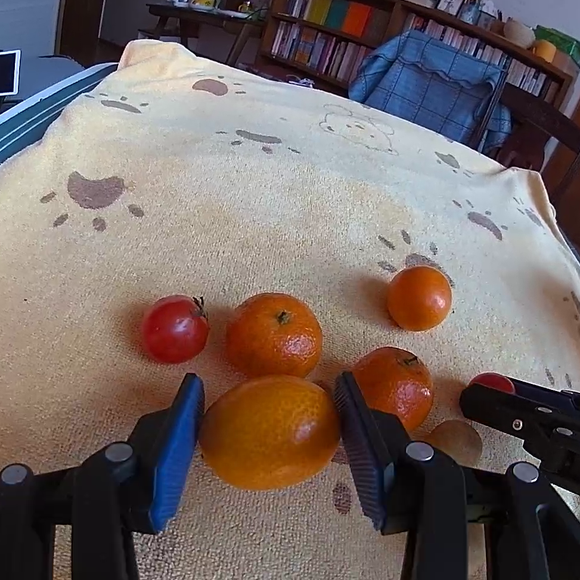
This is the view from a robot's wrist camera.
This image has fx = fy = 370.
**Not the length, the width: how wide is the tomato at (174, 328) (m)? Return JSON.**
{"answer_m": 0.028}

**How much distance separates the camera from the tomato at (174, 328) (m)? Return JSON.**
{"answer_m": 0.139}

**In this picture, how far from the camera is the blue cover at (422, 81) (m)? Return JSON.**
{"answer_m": 1.158}

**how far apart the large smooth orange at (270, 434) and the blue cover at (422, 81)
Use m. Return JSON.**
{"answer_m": 1.472}

